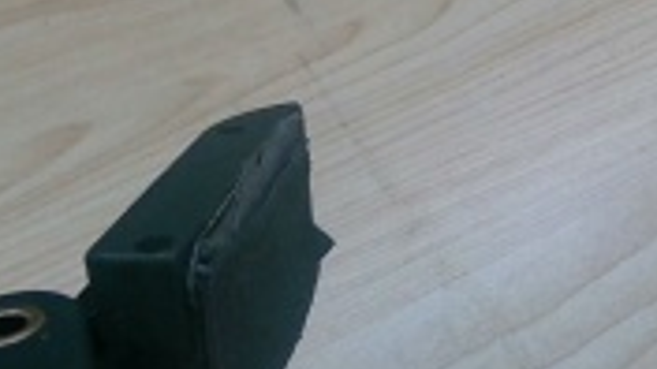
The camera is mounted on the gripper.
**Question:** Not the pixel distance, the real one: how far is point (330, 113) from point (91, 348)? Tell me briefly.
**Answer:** 16.7 cm

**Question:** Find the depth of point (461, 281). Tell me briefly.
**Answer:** Its depth is about 19.7 cm.

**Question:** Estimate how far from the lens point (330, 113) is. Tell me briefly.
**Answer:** Maybe 23.5 cm.

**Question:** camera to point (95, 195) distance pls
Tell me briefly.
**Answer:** Roughly 22.8 cm from the viewpoint.

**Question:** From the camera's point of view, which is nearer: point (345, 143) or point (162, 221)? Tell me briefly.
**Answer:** The closer one is point (162, 221).

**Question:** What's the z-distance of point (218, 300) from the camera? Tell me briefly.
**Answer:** I'd say 7.9 cm.

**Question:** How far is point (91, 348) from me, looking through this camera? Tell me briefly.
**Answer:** About 7.4 cm from the camera.

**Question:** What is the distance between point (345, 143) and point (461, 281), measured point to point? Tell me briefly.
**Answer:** 5.4 cm or so.

